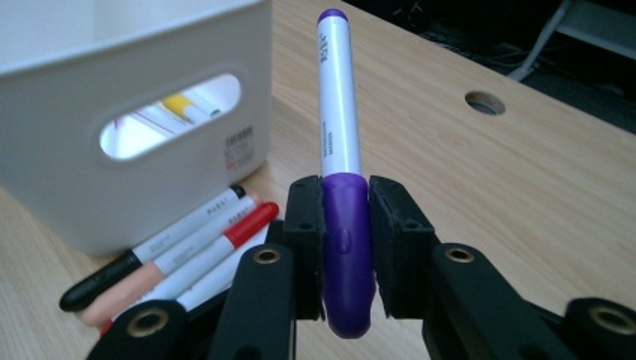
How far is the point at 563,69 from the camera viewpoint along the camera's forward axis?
6.049 ft

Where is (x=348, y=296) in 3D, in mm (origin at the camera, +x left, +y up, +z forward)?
(-8, -28, 80)

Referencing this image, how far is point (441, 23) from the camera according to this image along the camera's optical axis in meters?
2.119

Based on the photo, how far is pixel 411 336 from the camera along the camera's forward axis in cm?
21.3

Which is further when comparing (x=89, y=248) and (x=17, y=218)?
(x=17, y=218)

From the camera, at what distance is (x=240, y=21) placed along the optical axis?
0.171 m

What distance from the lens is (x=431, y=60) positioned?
453 millimetres

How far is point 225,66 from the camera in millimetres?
182

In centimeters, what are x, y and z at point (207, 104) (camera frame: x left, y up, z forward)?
(10.5, 7.3, 31.2)

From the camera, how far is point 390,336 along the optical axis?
0.695 ft

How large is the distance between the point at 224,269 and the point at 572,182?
0.337 m

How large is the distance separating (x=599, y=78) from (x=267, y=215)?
7.590ft

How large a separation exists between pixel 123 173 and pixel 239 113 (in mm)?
77

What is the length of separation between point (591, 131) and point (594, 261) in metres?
0.197

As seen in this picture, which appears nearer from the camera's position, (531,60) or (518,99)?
(518,99)

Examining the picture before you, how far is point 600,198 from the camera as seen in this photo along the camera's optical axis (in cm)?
31.0

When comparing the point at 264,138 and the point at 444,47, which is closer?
the point at 264,138

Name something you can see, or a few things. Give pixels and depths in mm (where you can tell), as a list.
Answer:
- white bin (113,96): 145 mm
- purple marker (339,135)
